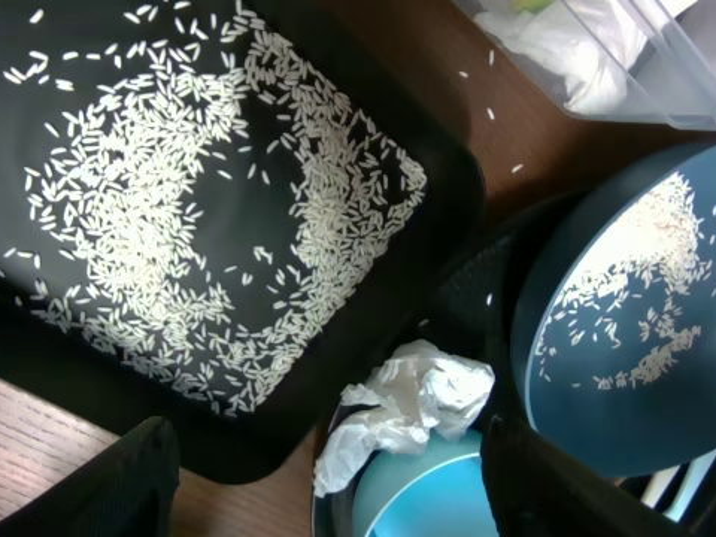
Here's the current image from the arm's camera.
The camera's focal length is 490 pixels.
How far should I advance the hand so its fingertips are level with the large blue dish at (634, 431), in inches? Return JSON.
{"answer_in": 6}
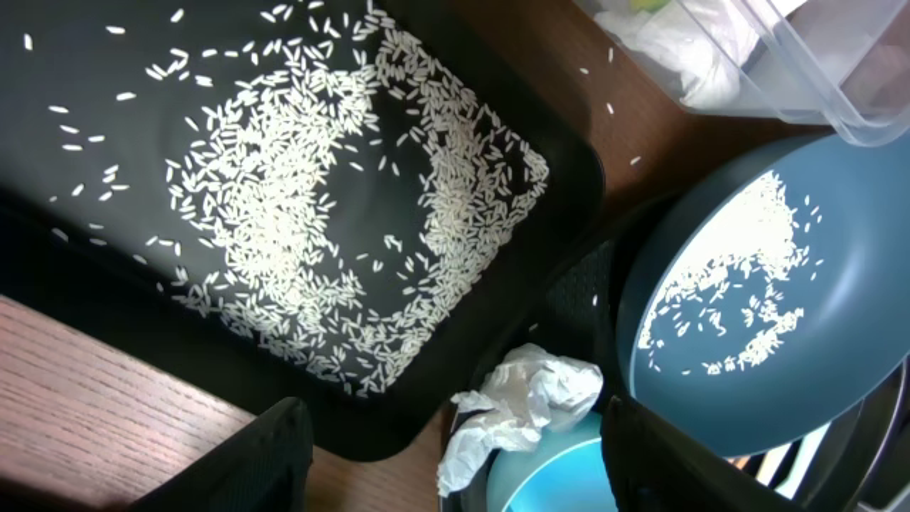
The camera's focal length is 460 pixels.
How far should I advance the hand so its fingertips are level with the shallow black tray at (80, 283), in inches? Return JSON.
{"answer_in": 4}
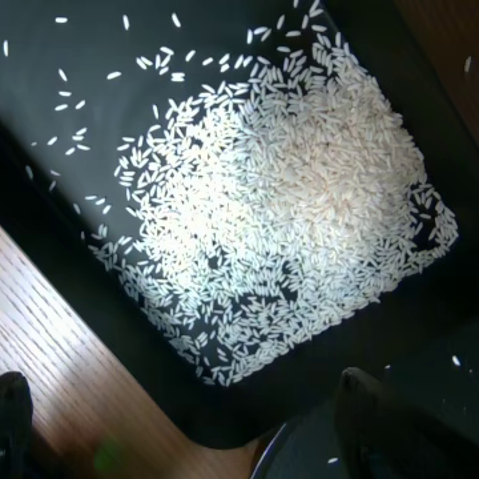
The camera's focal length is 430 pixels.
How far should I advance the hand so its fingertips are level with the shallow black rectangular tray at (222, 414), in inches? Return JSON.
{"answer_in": 4}
